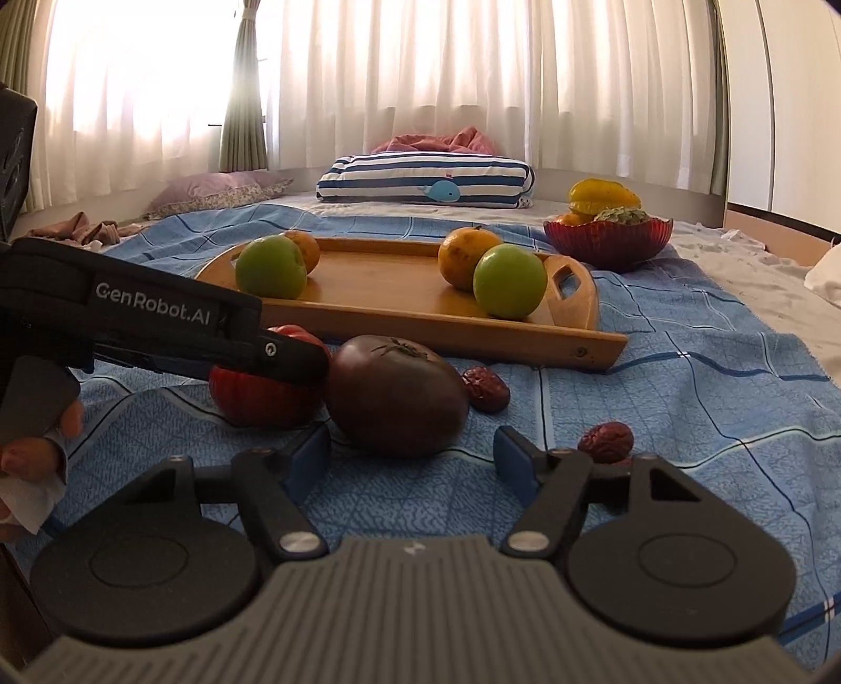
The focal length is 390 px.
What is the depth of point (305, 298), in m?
0.339
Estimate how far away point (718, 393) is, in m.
0.199
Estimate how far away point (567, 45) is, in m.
1.265
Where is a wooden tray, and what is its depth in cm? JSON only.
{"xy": [366, 285], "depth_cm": 37.2}
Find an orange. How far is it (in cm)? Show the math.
Pixel: (462, 248)
Edge pixels: (447, 281), (481, 228)
Apparent size = sqrt((481 - 447)^2 + (281 - 228)^2) = 63 px
True size ≈ 5.8 cm
Depth = focal length * true size / apparent size = 390 * 5.8 / 63 = 35.9 cm
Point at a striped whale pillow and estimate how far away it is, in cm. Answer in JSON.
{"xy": [457, 179], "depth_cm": 111.7}
